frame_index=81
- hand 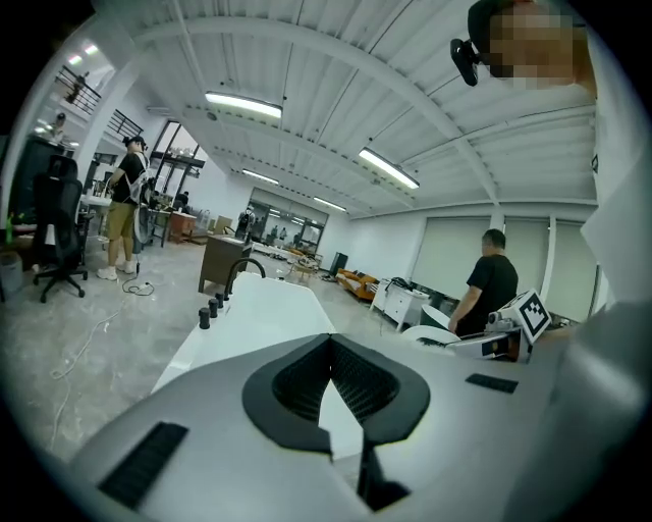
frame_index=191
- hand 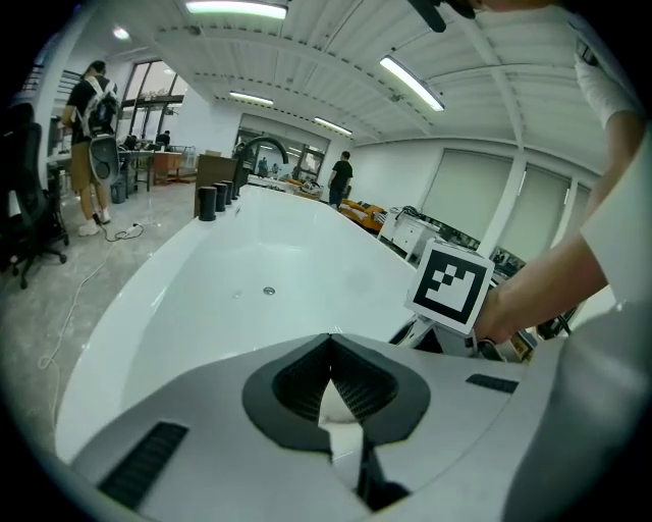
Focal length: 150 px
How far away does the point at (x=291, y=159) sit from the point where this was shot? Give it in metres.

4.85

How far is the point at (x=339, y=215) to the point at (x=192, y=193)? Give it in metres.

3.04

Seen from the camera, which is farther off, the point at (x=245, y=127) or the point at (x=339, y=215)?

point at (x=245, y=127)

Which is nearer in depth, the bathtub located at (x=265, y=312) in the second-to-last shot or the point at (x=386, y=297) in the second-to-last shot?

bathtub located at (x=265, y=312) in the second-to-last shot

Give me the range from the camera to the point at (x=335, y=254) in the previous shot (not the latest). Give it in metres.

5.61

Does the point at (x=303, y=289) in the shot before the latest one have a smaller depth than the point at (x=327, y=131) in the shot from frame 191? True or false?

True

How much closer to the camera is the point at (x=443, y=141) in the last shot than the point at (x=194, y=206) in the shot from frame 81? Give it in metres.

1.76

